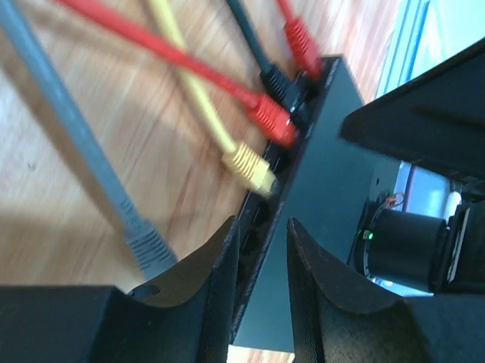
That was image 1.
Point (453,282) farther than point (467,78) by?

About 98 millimetres.

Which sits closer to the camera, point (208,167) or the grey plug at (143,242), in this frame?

The grey plug at (143,242).

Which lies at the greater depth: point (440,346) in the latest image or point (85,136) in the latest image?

Point (85,136) in the latest image.

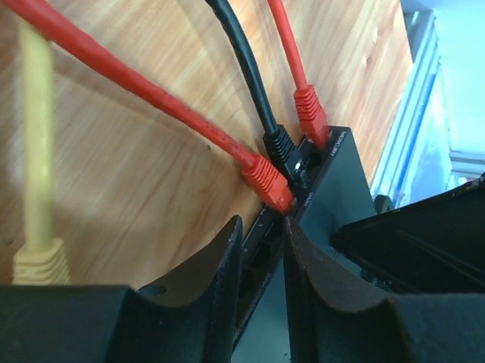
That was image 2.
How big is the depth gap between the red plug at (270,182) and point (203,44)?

About 21 millimetres.

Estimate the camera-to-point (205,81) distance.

About 137 millimetres.

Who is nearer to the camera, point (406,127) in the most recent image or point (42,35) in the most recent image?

Point (42,35) in the most recent image.

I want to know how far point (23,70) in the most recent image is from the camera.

About 79 millimetres.

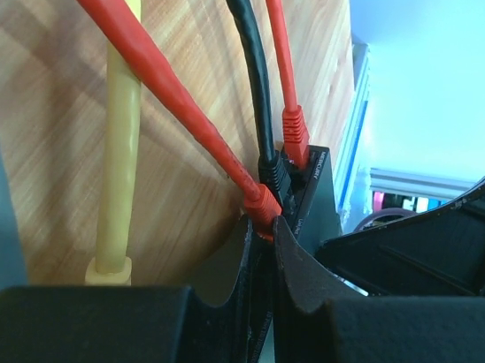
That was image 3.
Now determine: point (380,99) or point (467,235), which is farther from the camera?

Point (380,99).

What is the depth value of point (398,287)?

About 169 millimetres.

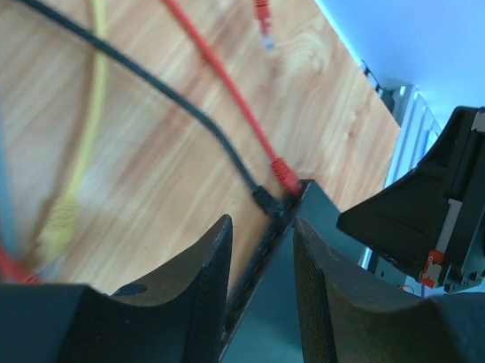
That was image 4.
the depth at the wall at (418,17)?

About 370 millimetres.

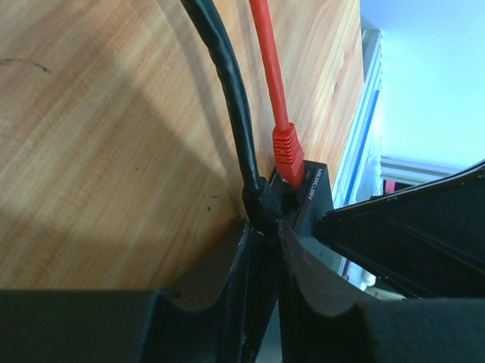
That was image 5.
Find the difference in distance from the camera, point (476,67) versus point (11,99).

About 314 millimetres.

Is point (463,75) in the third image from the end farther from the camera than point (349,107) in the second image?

Yes.

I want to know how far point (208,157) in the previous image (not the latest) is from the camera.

About 250 millimetres.

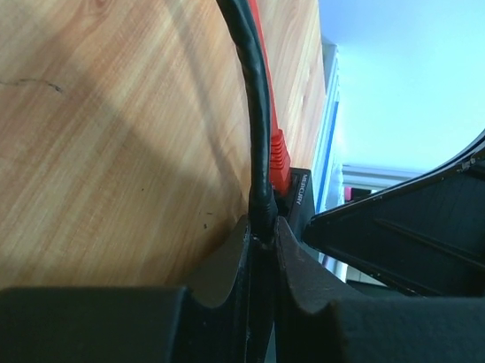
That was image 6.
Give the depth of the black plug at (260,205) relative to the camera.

About 135 millimetres.

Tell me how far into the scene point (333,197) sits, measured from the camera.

About 490 millimetres.

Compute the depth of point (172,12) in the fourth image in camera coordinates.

About 235 millimetres.

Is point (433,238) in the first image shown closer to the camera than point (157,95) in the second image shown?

No.

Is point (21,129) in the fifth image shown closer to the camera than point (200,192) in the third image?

Yes.

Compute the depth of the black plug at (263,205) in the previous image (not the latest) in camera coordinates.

About 135 millimetres.

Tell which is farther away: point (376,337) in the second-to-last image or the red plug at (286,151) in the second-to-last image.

The red plug at (286,151) in the second-to-last image.

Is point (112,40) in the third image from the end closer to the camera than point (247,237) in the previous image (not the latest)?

No.

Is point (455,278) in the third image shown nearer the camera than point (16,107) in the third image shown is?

No.

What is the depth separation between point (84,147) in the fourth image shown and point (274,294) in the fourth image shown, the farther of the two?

About 54 millimetres.

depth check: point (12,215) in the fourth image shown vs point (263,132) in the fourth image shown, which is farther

Point (263,132) in the fourth image shown.

